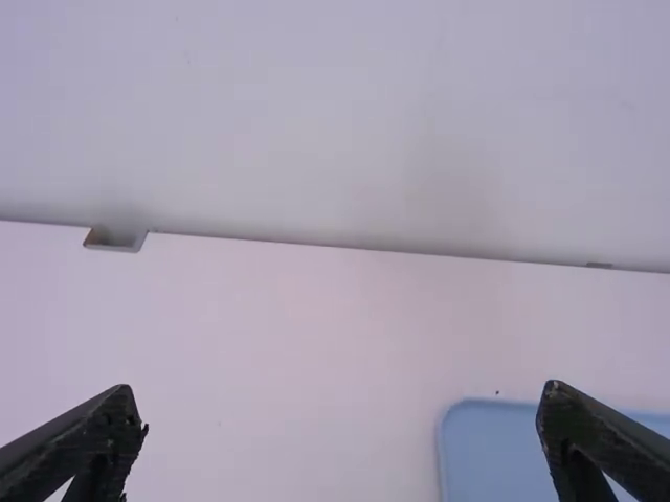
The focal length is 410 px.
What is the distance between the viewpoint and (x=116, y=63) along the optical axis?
0.344m

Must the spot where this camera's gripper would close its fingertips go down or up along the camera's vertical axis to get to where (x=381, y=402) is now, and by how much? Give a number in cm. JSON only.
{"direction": "down", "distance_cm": 9.5}

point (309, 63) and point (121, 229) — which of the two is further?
point (121, 229)

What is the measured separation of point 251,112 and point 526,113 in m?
0.244

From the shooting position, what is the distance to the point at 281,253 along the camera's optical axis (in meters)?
0.463

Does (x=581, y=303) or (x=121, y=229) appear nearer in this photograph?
(x=581, y=303)

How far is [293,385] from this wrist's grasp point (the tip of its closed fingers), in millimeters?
287

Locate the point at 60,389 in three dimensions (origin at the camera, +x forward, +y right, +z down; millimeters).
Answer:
(351, -238, 115)

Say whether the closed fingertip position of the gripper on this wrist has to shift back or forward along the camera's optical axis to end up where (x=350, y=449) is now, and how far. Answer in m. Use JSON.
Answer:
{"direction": "forward", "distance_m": 0.241}

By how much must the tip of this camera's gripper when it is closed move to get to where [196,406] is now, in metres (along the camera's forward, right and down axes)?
(0.255, -0.121, 0.094)

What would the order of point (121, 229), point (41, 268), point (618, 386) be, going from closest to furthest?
point (618, 386) < point (41, 268) < point (121, 229)

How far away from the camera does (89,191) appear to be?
457mm

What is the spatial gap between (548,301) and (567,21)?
0.893ft

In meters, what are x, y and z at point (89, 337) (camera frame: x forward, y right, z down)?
(0.384, -0.233, 0.077)

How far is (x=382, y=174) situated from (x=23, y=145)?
0.367m

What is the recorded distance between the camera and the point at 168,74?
349 mm

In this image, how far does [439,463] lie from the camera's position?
33.2cm

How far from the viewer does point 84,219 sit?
491 millimetres

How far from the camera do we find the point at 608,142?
375 millimetres

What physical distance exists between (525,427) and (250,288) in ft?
0.949

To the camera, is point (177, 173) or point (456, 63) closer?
point (456, 63)

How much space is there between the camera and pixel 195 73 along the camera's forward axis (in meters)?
0.347

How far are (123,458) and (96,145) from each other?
40.6 centimetres

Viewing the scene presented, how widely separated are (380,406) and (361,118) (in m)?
0.257

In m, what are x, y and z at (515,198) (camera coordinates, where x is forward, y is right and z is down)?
(0.431, 0.189, -0.061)

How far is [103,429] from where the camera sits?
0.081m

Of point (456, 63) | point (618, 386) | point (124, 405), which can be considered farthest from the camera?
point (618, 386)
